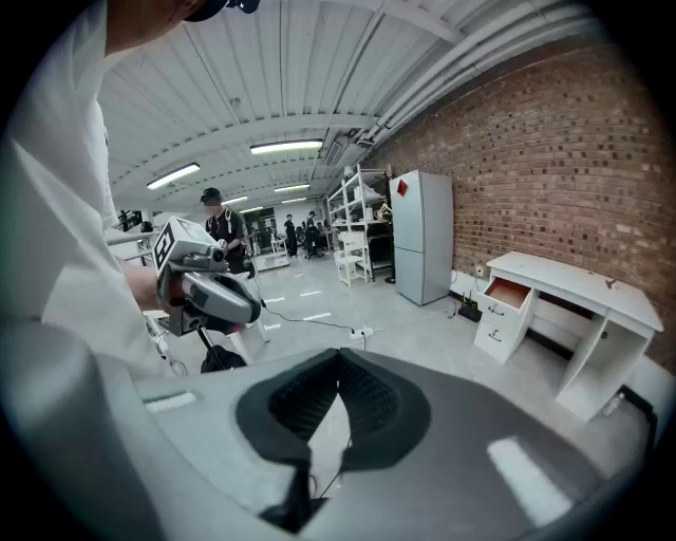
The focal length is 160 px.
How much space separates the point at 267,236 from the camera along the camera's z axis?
195.35 inches

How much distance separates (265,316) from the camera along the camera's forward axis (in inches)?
82.55

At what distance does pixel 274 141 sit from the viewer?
2542mm

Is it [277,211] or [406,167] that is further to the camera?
[277,211]

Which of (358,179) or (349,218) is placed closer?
(358,179)

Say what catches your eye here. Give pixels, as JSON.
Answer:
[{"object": "open drawer", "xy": [507, 293]}, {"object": "desk", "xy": [571, 280]}]

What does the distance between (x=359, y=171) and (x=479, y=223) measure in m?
1.917

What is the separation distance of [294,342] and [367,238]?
6.488 ft

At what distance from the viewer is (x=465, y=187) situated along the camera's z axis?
1.392 metres

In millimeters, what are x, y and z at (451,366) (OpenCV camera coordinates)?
(875, 760, 967)

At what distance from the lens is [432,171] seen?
177.1 cm

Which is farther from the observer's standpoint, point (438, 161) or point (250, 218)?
point (250, 218)

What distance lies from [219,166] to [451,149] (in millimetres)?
4494

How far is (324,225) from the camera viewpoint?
5139mm

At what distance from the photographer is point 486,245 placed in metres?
1.318

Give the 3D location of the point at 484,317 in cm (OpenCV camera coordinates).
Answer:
(114.9, 38.9, 96.8)

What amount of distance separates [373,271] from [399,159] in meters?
2.022

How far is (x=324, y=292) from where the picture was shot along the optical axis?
2.657 meters
